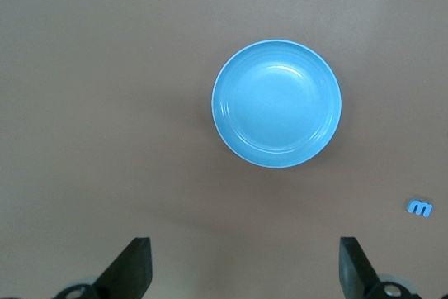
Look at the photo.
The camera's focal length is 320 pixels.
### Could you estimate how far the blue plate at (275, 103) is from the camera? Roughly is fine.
50 cm

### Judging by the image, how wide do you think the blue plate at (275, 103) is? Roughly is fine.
20 cm

